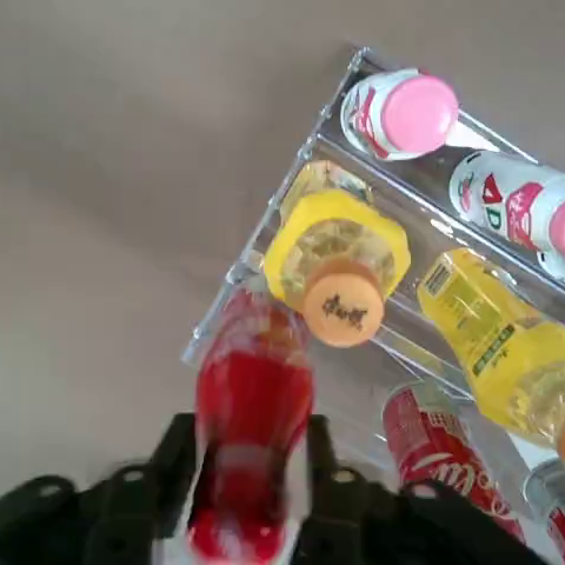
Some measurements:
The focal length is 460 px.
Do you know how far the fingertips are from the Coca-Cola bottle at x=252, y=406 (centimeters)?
2
